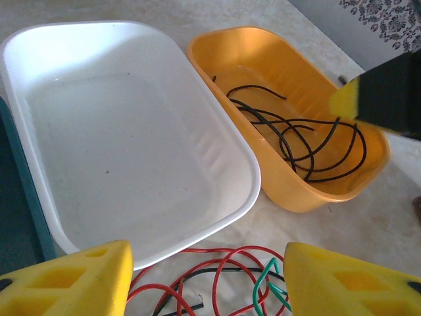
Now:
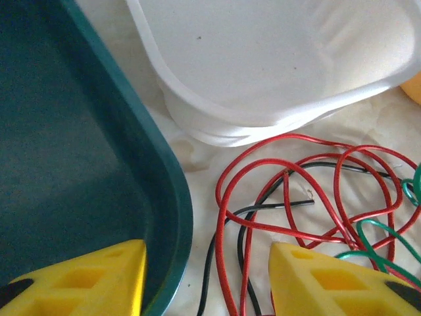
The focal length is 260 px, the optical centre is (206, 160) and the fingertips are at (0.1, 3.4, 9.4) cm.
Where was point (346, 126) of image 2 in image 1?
[228, 233]
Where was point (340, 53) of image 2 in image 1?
[218, 176]
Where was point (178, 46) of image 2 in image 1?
[88, 181]
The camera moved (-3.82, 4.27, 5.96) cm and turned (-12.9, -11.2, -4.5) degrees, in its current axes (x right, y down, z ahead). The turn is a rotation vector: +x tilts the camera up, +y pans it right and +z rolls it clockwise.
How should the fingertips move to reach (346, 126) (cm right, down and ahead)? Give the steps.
Same point in image 1: (228, 233)
Lens distortion: small
Without the rotation = (228, 233) rotated by (12.9, 11.2, 4.5) degrees = (275, 177)
Disparity in x = 275 − 346 = -71 px
Pixels from centre = 275 − 206 = 69 px
Depth = (focal length × move right − pixels from centre × move ahead) / disparity = (260 × (-3.82) − 69 × 5.96) / (-71) = (-993.2 − 411.24) / (-71) = -1404.44 / (-71) = 19.8 cm
Right of the camera ≈ 10.9 cm
Down from the camera ≈ -2.6 cm
From the fingertips = (right, down, depth) − fingertips = (10.9, -2.6, 19.8) − (0.1, 3.4, 9.4) = (10.8, -6.0, 10.4) cm
If I closed now, would that point be between the fingertips? no
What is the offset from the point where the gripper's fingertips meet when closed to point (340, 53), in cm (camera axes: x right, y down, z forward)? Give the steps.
Same point in image 1: (218, 176)
Lens distortion: small
Without the rotation = (218, 176) rotated by (12.9, 11.2, 4.5) degrees = (272, 120)
Disparity in x = 272 − 340 = -68 px
Pixels from centre = 272 − 206 = 66 px
Depth = (focal length × move right − pixels from centre × move ahead) / disparity = (260 × (-3.82) − 66 × 5.96) / (-68) = (-993.2 − 393.36) / (-68) = -1386.56 / (-68) = 20.4 cm
Right of the camera ≈ 10.7 cm
Down from the camera ≈ -8.5 cm
From the fingertips = (right, down, depth) − fingertips = (10.7, -8.5, 20.4) − (0.1, 3.4, 9.4) = (10.6, -11.9, 11.0) cm
If I closed now, would that point be between the fingertips? no
